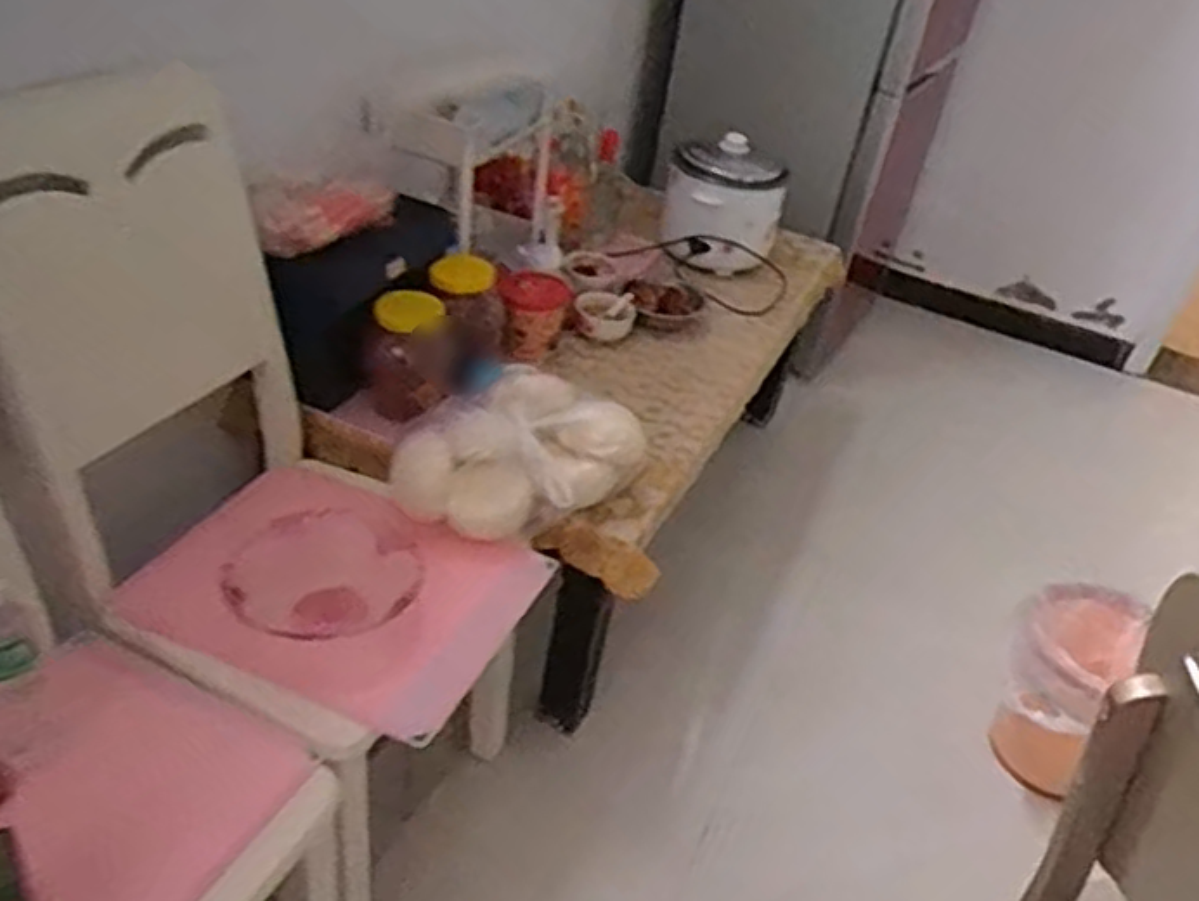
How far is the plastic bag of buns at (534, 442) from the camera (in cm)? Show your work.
Opposite edges: (414, 517), (612, 400)
True size ≈ 31.2 cm
Size in the image = sqrt((612 - 414)^2 + (517 - 400)^2) = 230 px
Focal length ≈ 1030 px
Depth = focal length * true size / size in the image = 1030 * 31.2 / 230 = 139.7 cm
